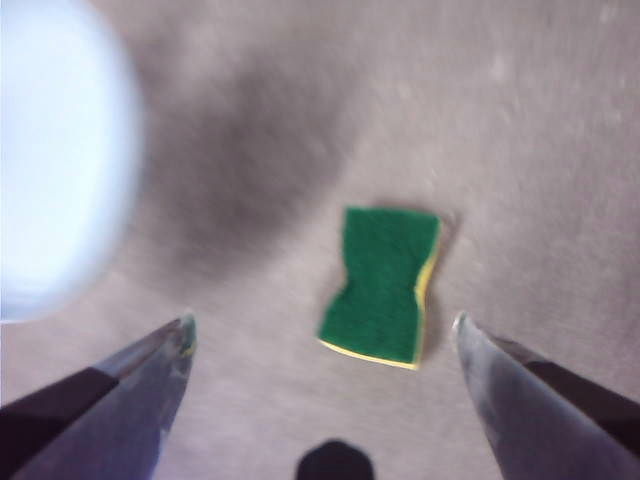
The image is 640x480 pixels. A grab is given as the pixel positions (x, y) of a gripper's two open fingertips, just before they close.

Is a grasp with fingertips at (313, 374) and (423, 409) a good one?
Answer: No

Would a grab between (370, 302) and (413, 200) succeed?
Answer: No

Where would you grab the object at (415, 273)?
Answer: [[334, 278], [441, 297]]

